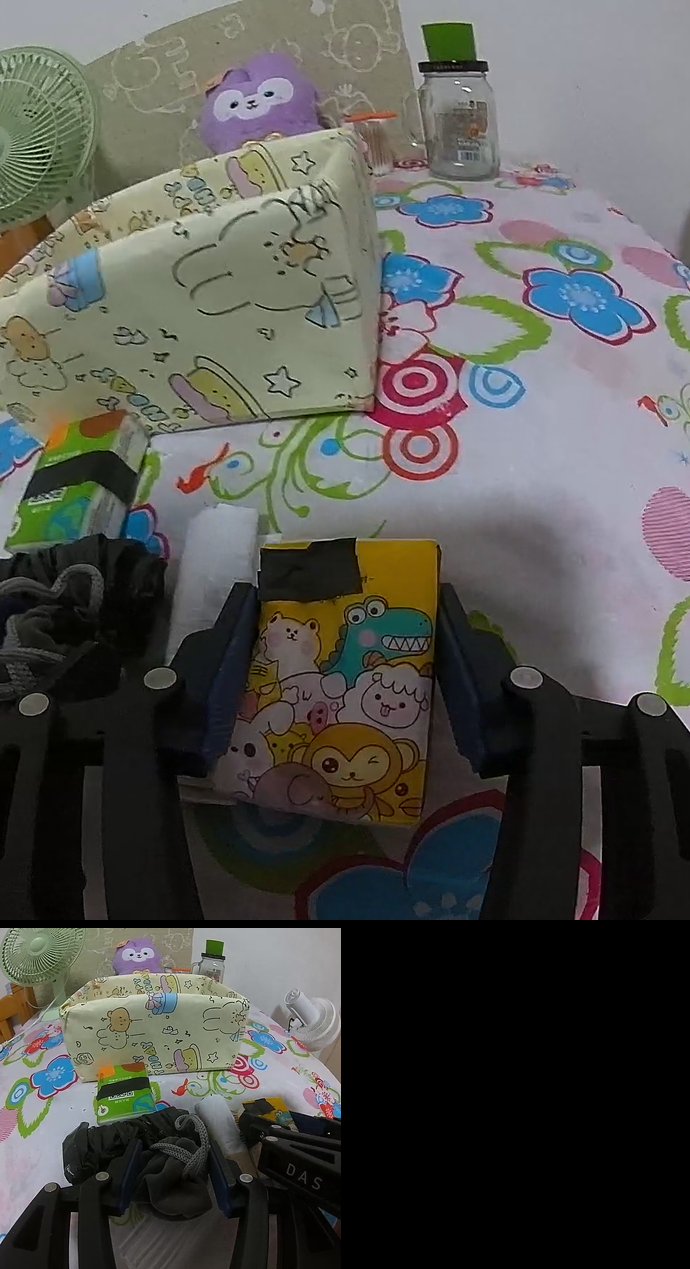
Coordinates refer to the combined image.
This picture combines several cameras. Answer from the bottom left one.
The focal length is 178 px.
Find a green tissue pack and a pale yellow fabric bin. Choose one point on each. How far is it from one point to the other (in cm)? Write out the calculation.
Green tissue pack: at (124, 1094), depth ~ 15.6 cm
Pale yellow fabric bin: at (153, 1037), depth ~ 16.6 cm
Difference in the image plane ~ 6.1 cm
Depth difference = 16.6 - 15.6 = 1.0 cm
Distance = sqrt(difference in the image plane**2 + depth difference**2) = sqrt(6.1**2 + 1.0**2) = 6.2 cm
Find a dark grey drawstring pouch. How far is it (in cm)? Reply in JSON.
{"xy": [176, 1187], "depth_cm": 8.6}
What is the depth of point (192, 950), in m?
0.45
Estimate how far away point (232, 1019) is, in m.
0.17
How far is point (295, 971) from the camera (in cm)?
52.7
